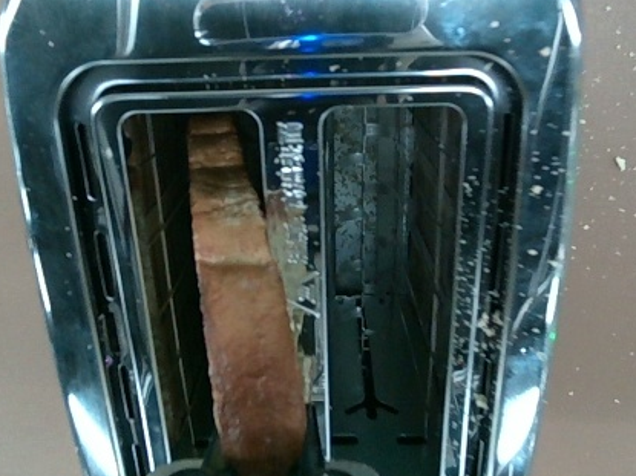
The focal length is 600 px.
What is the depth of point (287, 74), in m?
0.141
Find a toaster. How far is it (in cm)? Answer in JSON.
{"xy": [374, 14], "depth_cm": 13.5}
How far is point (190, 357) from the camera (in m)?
0.189
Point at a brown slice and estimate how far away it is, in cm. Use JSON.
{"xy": [256, 377], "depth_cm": 13.1}
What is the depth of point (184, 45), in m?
0.140
